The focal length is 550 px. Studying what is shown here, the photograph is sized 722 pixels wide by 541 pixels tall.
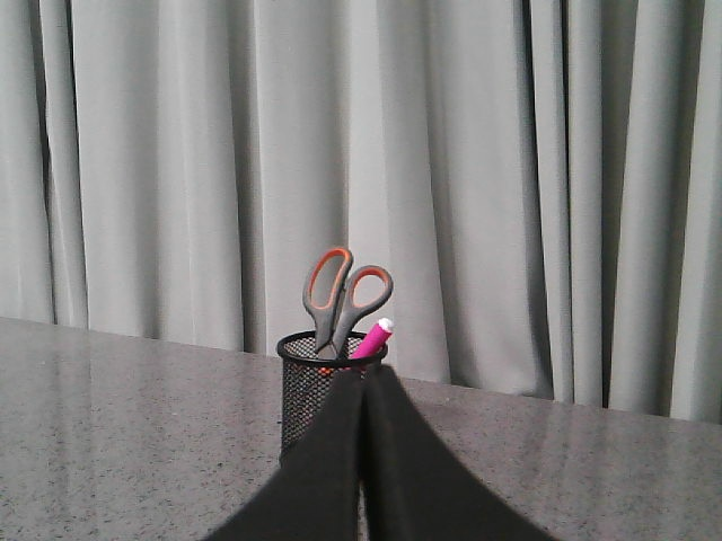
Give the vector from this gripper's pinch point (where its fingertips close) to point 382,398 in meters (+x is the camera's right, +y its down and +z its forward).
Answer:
(0.002, -0.008, -0.022)

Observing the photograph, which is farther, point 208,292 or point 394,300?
point 208,292

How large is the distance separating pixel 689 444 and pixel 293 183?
0.51 metres

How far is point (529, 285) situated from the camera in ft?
2.02

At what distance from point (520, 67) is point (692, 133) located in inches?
7.21

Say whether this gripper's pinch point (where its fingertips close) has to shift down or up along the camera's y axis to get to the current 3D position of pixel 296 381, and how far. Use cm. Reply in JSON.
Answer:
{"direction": "down", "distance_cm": 6.1}

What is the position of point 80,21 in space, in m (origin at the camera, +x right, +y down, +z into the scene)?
(-0.397, -0.330, 0.777)

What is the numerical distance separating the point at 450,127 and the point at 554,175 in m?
0.14

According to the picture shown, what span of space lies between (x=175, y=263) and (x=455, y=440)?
505 millimetres

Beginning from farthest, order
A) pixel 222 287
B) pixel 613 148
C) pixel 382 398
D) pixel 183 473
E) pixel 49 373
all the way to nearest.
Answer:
1. pixel 222 287
2. pixel 49 373
3. pixel 613 148
4. pixel 183 473
5. pixel 382 398

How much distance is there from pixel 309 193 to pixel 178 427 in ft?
1.06

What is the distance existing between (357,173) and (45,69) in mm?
508

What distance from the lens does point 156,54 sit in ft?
2.60

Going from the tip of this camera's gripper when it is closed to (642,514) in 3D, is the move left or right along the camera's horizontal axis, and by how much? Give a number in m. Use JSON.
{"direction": "right", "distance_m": 0.192}

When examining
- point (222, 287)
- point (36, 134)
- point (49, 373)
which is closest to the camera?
point (49, 373)

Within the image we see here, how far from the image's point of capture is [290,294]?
724 millimetres

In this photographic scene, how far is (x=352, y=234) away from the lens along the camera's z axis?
0.69 metres

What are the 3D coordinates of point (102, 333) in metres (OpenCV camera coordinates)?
(-0.392, 0.111, 0.830)

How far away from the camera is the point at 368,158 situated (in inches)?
26.02

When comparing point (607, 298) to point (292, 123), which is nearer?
point (607, 298)

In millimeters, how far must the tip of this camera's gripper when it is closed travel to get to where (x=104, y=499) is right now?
361

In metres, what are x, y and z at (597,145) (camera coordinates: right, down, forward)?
(0.238, -0.116, 0.570)

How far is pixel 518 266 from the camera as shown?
0.62m

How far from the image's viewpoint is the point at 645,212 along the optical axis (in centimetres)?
56.5

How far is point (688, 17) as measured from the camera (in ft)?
1.80

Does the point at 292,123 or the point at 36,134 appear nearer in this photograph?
the point at 292,123

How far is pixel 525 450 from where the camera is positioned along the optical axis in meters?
0.48
